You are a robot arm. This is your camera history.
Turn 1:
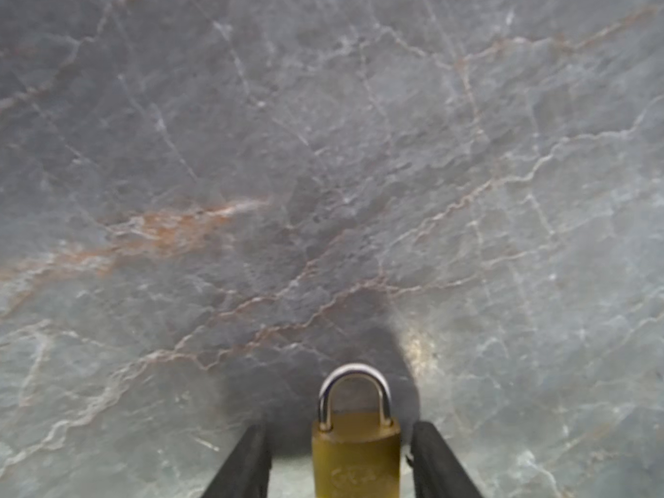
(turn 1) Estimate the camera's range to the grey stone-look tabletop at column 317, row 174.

Around 8.3 centimetres.

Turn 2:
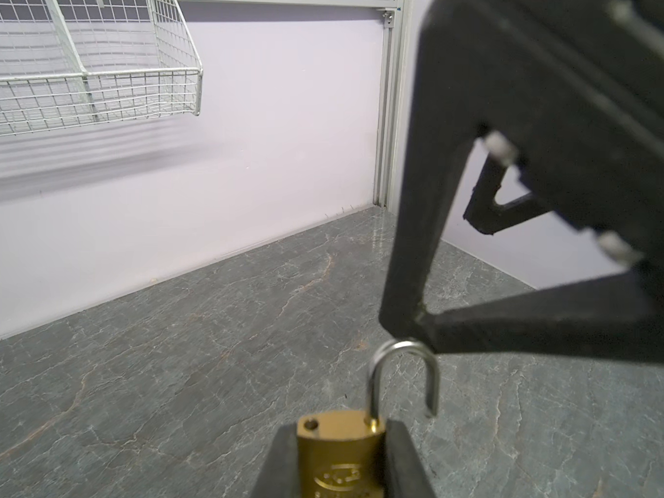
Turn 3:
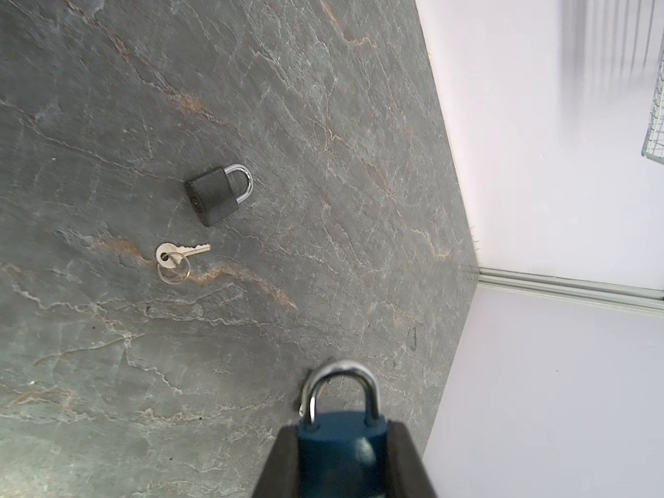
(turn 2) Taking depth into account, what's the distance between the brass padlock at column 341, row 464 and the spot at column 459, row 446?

Estimated: 31.5 centimetres.

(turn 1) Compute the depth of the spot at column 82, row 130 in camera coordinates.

It's about 7.9 centimetres away.

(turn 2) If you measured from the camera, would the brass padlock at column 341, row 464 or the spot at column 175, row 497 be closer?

It's the brass padlock at column 341, row 464.

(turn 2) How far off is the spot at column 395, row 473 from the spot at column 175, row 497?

Around 31.9 centimetres.

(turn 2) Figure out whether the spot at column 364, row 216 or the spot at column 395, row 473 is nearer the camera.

The spot at column 395, row 473, it seems.

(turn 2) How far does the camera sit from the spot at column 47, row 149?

44.5 centimetres from the camera.

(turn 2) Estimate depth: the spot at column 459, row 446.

33.1 centimetres, roughly.

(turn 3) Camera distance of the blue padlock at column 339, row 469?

Depth: 7.4 centimetres.

